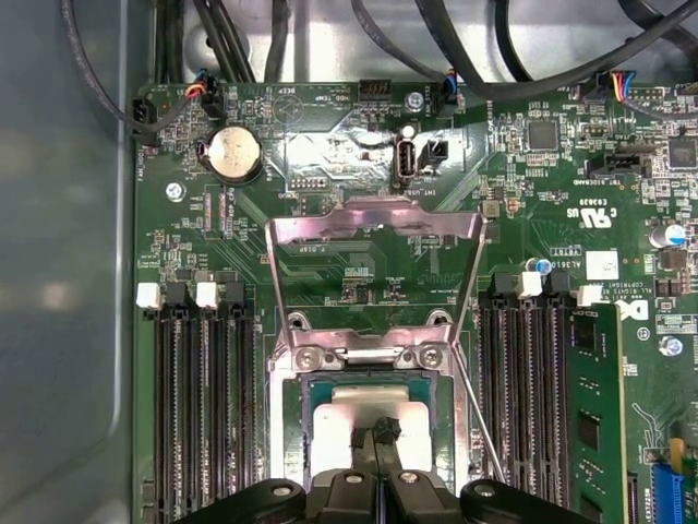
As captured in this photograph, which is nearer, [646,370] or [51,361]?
[51,361]

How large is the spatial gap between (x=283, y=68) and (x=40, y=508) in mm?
179

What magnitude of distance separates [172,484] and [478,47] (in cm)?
22.0

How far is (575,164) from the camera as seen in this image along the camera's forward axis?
0.175 meters

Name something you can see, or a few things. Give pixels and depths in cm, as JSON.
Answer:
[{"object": "round coin battery", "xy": [235, 153], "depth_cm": 16.5}, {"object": "cpu", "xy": [338, 420], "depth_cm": 15.9}, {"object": "silver-framed socket", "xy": [286, 436], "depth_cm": 16.5}, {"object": "green motherboard", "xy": [327, 262], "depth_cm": 17.0}]

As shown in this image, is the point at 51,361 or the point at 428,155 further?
the point at 428,155

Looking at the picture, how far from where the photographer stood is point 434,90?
0.174 m

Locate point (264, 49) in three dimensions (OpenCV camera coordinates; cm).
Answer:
(-3.7, -9.7, 19.1)

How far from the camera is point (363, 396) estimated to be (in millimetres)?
161

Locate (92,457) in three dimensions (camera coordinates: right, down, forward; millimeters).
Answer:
(-85, 63, 143)

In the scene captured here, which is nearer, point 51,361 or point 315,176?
point 51,361

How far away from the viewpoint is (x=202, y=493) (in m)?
0.163

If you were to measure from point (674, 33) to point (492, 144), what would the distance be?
84mm

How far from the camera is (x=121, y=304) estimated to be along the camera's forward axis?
0.162 m

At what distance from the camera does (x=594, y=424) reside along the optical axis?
0.149m

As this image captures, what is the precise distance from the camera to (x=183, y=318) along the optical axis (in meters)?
0.157

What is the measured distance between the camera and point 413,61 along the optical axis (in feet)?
0.445

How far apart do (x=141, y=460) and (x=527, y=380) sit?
0.495 feet
